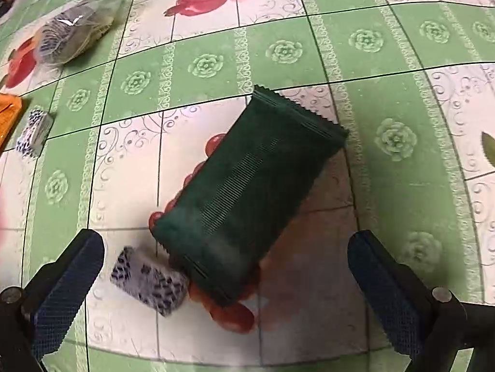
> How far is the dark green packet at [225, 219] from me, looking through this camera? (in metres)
about 0.126 m
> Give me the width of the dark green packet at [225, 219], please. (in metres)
about 0.046 m
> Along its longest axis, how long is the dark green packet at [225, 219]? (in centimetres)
about 9.5 cm
